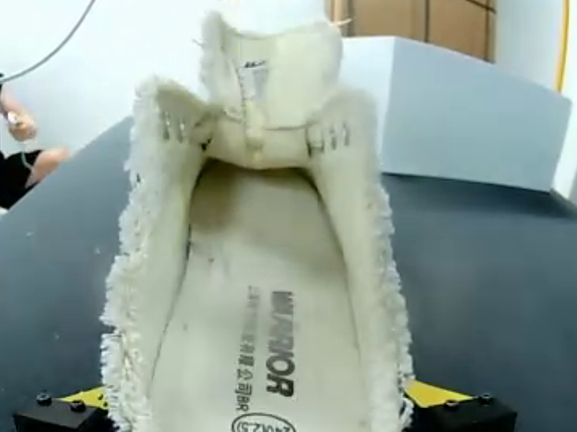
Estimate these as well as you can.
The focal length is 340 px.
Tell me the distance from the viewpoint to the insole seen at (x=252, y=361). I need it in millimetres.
99 millimetres
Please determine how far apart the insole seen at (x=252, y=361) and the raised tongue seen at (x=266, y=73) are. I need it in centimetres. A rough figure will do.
15 centimetres
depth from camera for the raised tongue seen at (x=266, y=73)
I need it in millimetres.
175 millimetres
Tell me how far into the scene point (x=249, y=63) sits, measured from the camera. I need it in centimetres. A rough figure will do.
17 centimetres
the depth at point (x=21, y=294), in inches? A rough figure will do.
6 inches
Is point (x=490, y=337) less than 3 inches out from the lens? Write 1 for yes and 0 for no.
0
